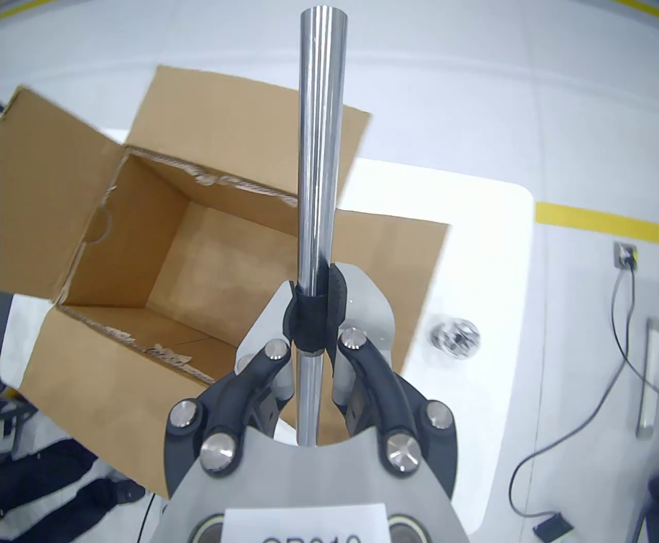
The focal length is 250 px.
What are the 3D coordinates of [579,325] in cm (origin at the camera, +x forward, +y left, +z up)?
(90.0, -102.8, -22.5)

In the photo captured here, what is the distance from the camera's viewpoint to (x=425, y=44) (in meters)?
1.19

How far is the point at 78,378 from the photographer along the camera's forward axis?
0.865 ft

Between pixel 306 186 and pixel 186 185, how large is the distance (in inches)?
13.99

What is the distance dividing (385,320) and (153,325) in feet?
1.28

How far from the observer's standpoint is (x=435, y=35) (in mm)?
1191

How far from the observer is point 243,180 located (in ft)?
0.97

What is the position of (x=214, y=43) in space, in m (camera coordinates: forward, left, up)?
(1.299, 0.578, 1.248)

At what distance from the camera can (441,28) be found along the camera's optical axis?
1.20 meters

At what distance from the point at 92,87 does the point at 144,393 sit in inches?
74.50

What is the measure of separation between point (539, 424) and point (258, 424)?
124.1cm

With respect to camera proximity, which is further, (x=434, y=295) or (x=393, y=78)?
(x=393, y=78)

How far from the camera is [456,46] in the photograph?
1171 mm

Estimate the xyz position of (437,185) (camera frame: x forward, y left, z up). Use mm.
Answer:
(438, -212, 148)

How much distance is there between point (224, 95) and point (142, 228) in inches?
9.31

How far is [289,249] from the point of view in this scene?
0.43m

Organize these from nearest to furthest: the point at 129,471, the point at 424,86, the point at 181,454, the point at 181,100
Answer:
the point at 181,454, the point at 129,471, the point at 181,100, the point at 424,86

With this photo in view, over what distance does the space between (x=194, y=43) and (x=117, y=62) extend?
0.47 metres

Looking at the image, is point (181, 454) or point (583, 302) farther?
point (583, 302)

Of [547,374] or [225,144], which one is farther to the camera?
[547,374]

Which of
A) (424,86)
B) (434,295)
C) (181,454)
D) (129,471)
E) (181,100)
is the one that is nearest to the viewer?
(181,454)

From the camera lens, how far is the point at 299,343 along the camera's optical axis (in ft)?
0.40

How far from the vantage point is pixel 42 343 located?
0.28 metres
